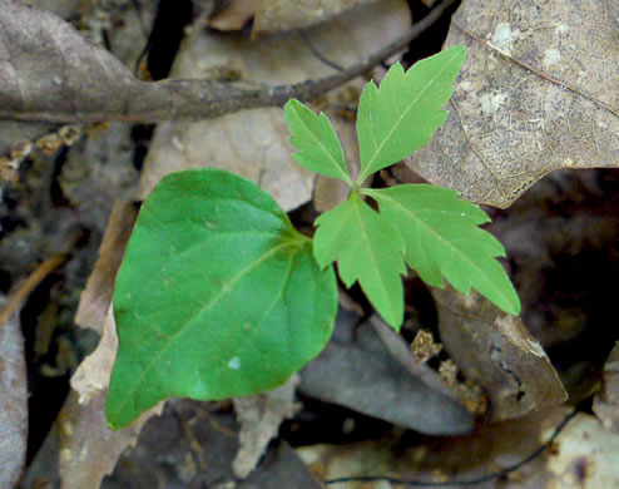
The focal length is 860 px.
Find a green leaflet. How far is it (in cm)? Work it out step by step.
Position in the image: (213, 295)
Edge pixels: (125, 425), (268, 194)
Apparent span = √((268 − 125)² + (425 − 194)²) = 272 px
Physical span ≈ 4.7 cm
Depth = focal length × physical span ÷ apparent span = 860 × 4.7 ÷ 272 = 14.9 cm
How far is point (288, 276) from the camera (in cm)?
15.0
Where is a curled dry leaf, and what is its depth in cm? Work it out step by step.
Position in the image: (382, 380)
Edge pixels: (322, 351), (471, 426)
Apparent span = √((471 − 322)² + (426 − 351)²) = 167 px
Physical span ≈ 3.7 cm
Depth = focal length × physical span ÷ apparent span = 860 × 3.7 ÷ 167 = 19.1 cm
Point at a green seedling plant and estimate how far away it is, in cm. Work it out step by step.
Position in the image: (278, 276)
Edge pixels: (113, 370), (462, 62)
Apparent span = √((462 − 113)² + (370 − 62)²) = 465 px
Physical span ≈ 8.0 cm
Depth = focal length × physical span ÷ apparent span = 860 × 8.0 ÷ 465 = 14.8 cm
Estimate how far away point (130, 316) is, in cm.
14.9
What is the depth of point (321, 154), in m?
0.150
